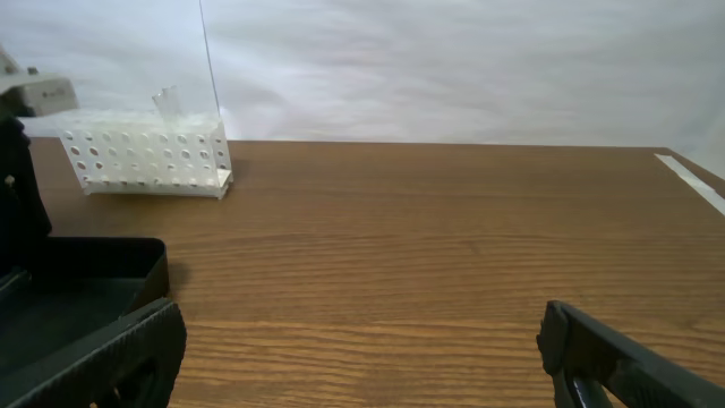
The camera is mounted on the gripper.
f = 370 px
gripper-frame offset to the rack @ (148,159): 26.2 cm left; 8.6 cm down; 34.2 cm forward
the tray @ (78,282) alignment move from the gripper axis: 26.3 cm left; 14.7 cm down
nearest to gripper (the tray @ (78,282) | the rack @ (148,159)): tray
